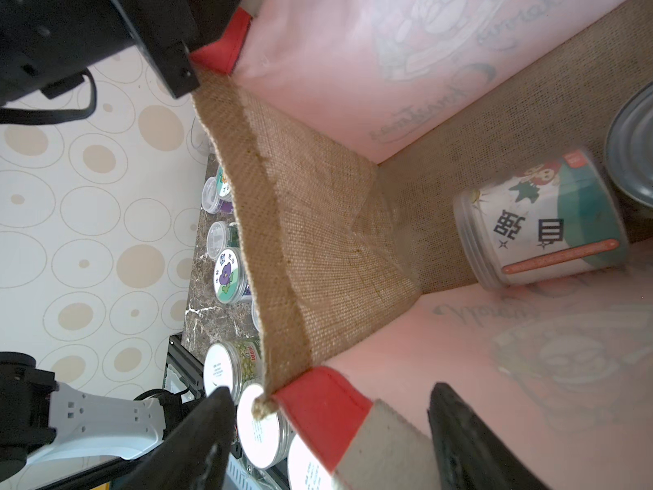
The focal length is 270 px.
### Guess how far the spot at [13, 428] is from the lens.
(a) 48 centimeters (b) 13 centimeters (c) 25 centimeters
c

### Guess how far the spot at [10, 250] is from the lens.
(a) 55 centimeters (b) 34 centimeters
a

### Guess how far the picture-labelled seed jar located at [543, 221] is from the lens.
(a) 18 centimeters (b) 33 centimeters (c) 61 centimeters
a

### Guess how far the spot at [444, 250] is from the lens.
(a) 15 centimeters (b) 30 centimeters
b

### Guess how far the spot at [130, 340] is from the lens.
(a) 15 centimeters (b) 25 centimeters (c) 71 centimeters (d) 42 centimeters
c

